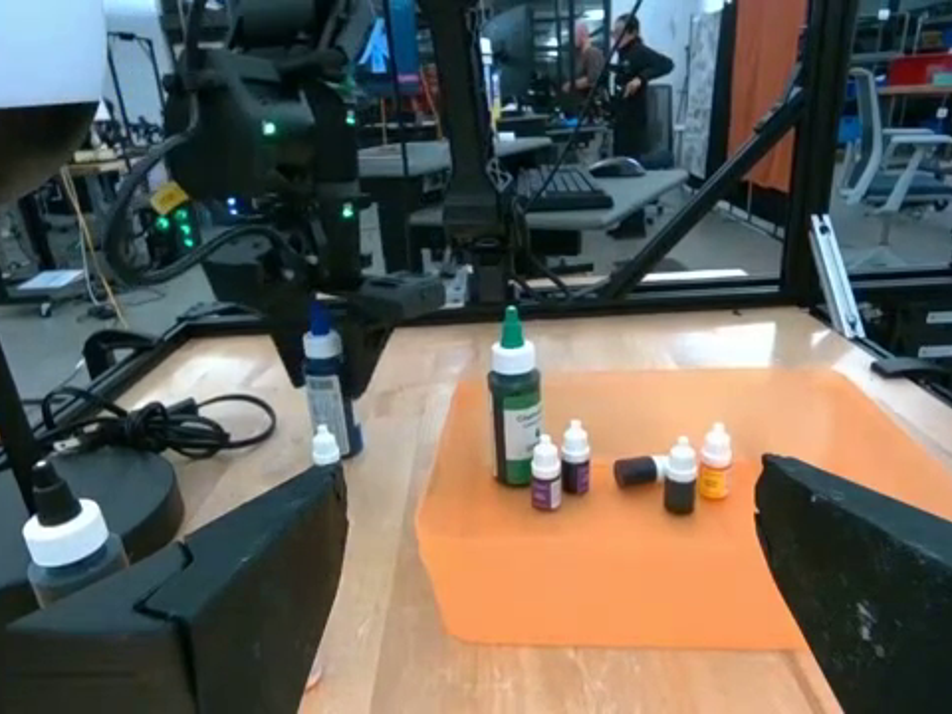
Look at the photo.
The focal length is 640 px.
For the fingers to line up with the blue-topped bottle @ (330, 405), the hand should shift 4.8 in to the left.
In this image, the depth of the blue-topped bottle @ (330, 405) is roughly 17.8 in.
